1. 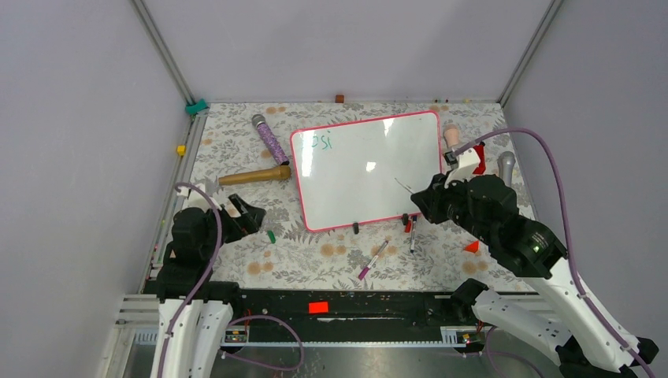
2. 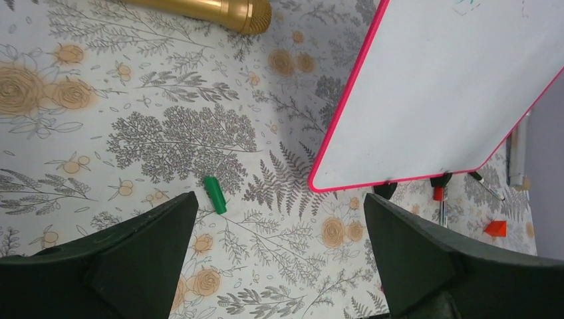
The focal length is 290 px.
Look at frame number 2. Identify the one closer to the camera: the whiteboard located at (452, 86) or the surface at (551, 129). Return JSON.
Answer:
{"estimate": "whiteboard located at (452, 86)"}
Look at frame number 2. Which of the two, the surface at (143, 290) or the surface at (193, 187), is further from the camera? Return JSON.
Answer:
{"estimate": "surface at (193, 187)"}
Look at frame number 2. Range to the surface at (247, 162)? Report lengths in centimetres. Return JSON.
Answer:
{"estimate_cm": 34}
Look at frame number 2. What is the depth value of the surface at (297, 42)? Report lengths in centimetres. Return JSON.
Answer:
{"estimate_cm": 40}
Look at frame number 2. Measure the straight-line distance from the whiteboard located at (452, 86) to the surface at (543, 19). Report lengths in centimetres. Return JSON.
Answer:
{"estimate_cm": 13}
